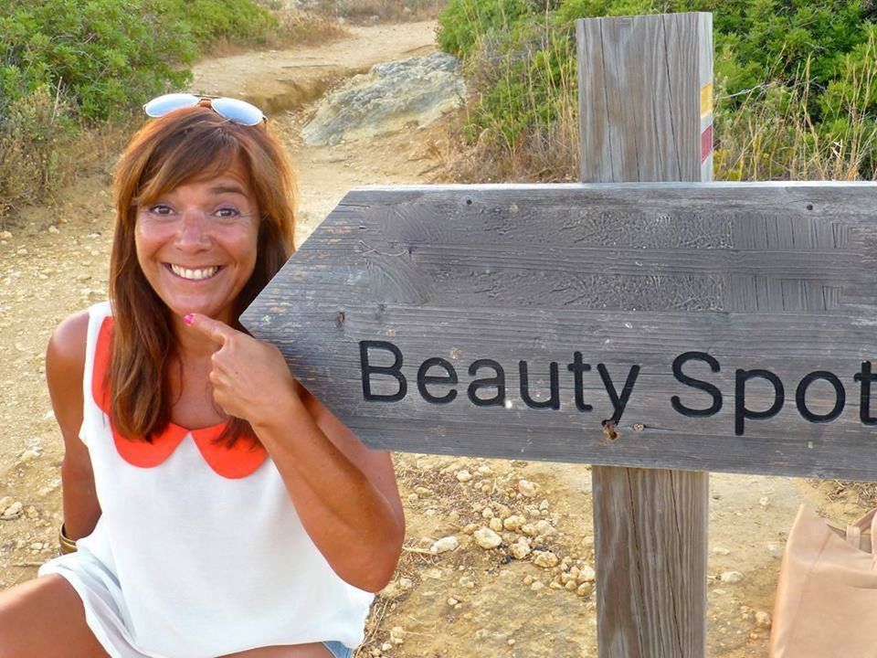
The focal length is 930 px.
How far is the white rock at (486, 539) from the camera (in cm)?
280.5
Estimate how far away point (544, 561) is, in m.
2.709
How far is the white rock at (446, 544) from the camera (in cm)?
281.1
